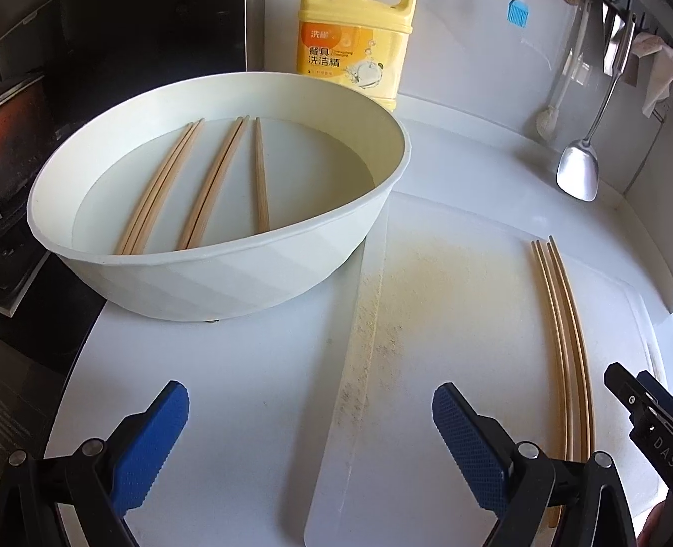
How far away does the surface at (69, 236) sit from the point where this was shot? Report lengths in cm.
17.2 cm
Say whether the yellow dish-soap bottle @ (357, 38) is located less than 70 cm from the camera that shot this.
yes
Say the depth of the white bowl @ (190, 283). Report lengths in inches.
4.8 in
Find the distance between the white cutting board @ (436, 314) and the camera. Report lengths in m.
0.190 m
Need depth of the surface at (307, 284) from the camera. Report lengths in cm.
17.6 cm
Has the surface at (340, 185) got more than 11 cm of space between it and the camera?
yes
